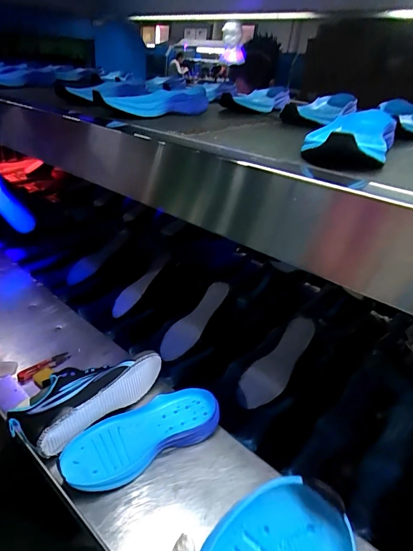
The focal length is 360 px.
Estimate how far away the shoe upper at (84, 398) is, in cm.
60.0
